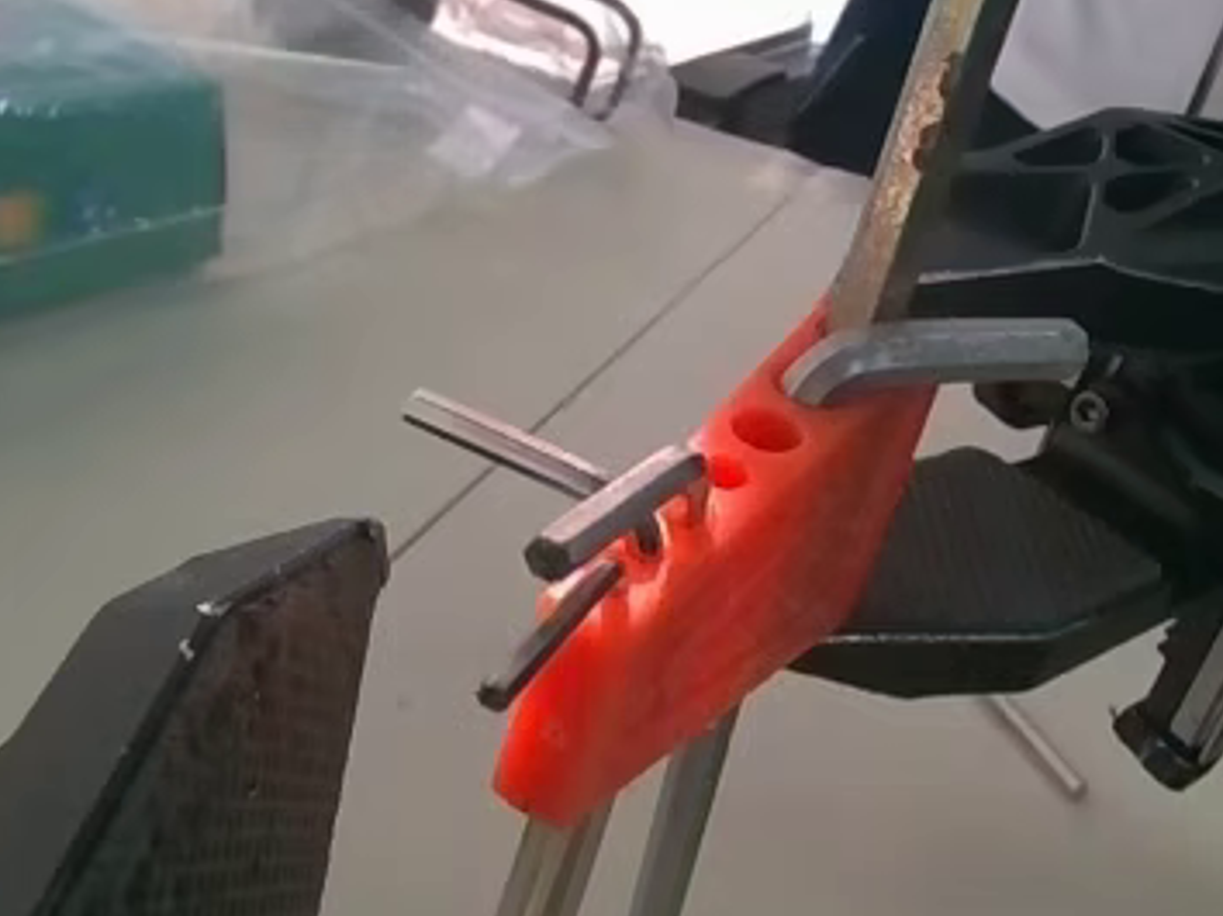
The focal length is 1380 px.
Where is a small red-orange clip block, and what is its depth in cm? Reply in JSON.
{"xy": [754, 575], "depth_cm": 10.3}
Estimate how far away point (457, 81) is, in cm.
59.5
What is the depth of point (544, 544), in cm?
9.5
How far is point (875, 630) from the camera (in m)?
0.127
